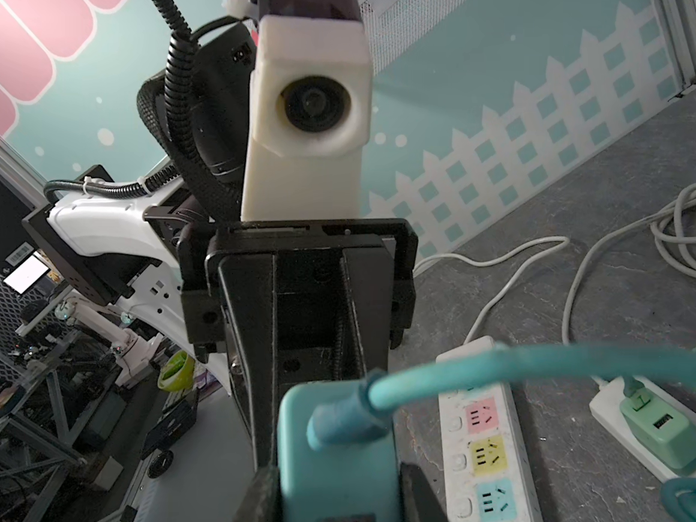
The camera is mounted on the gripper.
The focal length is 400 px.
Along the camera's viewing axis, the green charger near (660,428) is 0.28 m out.
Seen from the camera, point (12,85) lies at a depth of 0.67 m.
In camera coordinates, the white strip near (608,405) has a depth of 0.36 m.
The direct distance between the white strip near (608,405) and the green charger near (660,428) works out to 0.08 m.
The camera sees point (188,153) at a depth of 0.20 m.
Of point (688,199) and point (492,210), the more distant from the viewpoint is point (492,210).
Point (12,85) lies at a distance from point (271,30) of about 0.81 m.
